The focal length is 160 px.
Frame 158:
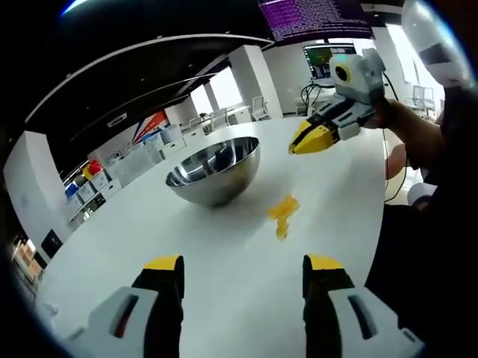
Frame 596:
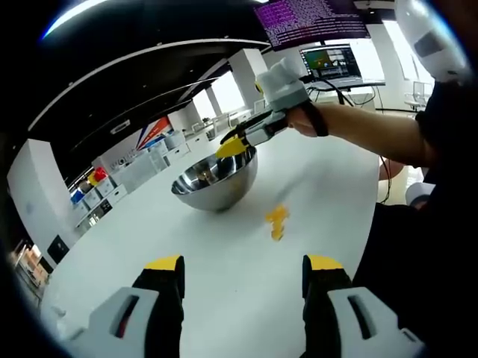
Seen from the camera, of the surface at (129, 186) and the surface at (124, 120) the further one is the surface at (124, 120).
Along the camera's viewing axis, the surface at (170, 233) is 33.7 centimeters out.
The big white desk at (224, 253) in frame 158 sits 20.8 centimeters from the camera.
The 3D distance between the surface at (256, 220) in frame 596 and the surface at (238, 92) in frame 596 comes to 544.4 centimeters.
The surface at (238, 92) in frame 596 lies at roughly 473.4 centimeters from the camera.
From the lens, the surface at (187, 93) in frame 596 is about 536.3 centimeters away.
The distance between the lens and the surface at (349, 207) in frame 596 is 21.1 centimeters.
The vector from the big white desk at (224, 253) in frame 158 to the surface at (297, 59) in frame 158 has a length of 487.2 centimeters.
